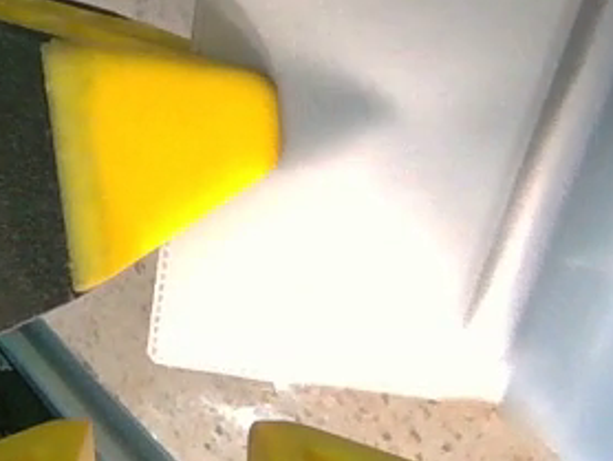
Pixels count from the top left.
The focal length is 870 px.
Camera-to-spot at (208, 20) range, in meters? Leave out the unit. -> 0.132
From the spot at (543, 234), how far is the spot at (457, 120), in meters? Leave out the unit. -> 0.025
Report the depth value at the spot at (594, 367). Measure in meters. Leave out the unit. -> 0.149
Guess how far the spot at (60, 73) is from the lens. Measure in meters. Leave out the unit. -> 0.107
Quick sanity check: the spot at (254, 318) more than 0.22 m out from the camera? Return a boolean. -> False
